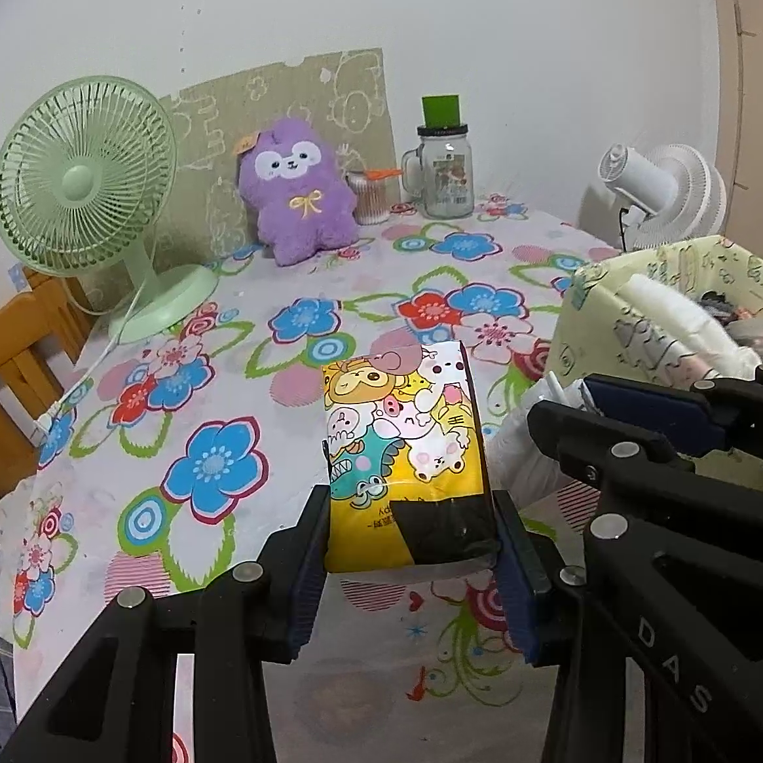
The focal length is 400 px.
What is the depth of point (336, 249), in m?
0.507
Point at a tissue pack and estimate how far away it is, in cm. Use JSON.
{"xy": [403, 446], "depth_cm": 11.4}
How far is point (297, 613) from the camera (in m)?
0.070
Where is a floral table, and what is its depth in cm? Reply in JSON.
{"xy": [219, 329], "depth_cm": 39.9}
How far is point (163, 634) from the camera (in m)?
0.060
